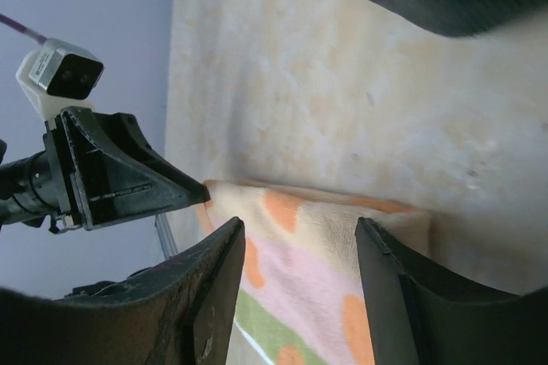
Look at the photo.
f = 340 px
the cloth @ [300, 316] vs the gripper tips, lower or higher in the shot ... lower
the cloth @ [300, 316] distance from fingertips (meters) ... 0.09
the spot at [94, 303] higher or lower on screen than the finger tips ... lower
